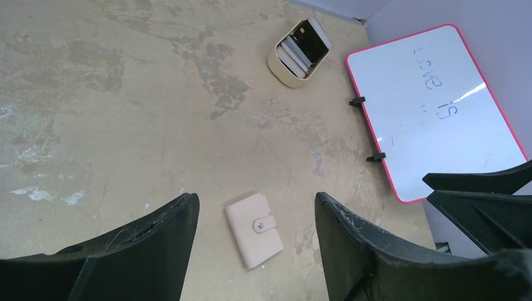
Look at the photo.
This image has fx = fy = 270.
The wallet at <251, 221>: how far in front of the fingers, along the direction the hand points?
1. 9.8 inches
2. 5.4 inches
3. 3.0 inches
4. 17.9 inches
2
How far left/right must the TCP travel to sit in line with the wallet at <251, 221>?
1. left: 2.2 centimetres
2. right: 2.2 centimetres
1
